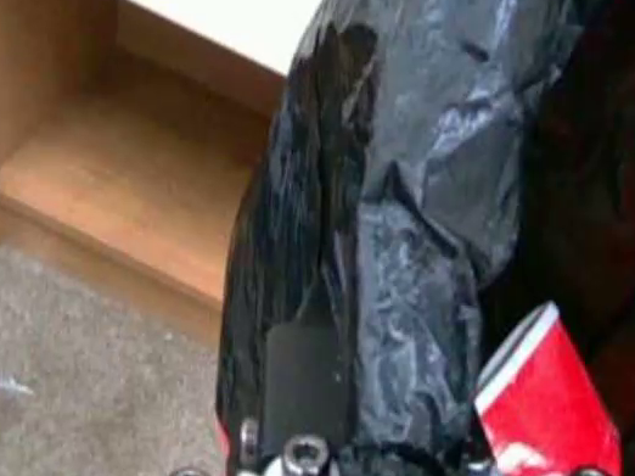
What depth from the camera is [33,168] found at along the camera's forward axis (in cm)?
65.1

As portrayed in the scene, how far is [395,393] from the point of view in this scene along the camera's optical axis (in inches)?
3.70

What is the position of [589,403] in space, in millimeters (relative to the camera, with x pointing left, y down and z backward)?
(-125, 58, -275)

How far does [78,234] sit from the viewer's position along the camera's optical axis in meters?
0.624

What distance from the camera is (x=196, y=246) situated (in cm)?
65.5

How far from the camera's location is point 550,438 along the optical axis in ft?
0.861

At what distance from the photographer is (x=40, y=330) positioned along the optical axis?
61.1cm

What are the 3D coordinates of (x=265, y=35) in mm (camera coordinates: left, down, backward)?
(42, -118, -479)

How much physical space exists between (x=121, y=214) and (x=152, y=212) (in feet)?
0.115

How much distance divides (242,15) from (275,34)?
2.8 cm

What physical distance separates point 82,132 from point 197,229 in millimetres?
176

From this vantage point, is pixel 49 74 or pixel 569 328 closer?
pixel 569 328

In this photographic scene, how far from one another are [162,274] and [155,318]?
5.9cm

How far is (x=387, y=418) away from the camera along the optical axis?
0.093 meters

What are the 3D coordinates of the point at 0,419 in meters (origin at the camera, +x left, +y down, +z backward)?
(0.302, 0.129, -0.539)

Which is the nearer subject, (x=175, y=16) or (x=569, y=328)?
(x=569, y=328)

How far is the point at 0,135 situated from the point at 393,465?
63.9cm

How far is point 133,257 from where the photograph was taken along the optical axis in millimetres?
620

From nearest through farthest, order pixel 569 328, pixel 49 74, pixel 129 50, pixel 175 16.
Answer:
1. pixel 569 328
2. pixel 175 16
3. pixel 49 74
4. pixel 129 50

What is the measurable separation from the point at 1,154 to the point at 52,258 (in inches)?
3.87

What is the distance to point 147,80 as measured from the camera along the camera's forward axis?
817 millimetres

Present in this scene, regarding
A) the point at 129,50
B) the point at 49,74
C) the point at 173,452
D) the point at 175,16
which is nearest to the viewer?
the point at 175,16
